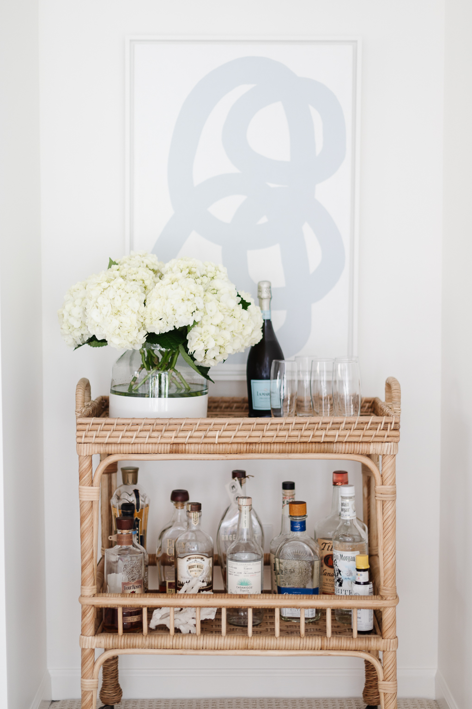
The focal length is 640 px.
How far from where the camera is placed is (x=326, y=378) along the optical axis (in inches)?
59.1

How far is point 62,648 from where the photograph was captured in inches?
71.9

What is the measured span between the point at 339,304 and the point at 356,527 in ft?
1.99

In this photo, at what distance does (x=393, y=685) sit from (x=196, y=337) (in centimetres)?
90

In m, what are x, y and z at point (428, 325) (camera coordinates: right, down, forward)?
(0.54, -0.08, 1.82)

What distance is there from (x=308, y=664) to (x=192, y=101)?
1615mm

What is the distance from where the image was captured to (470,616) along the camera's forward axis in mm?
1566

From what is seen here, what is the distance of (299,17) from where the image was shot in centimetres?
180

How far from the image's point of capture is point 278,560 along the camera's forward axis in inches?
62.0

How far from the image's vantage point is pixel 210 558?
1.54m

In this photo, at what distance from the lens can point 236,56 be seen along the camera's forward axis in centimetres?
179

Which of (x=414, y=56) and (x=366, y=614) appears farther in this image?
(x=414, y=56)

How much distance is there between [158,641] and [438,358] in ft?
3.45

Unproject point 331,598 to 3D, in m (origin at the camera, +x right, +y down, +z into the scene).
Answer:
(0.21, 0.54, 1.42)

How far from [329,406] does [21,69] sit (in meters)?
1.13

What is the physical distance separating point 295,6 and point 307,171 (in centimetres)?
45

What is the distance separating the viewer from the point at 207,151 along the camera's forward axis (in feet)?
5.90

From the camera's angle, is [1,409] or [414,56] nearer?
[1,409]

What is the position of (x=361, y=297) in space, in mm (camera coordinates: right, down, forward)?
(353, -160, 1822)

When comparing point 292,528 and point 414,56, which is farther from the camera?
point 414,56

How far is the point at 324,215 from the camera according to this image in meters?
1.80
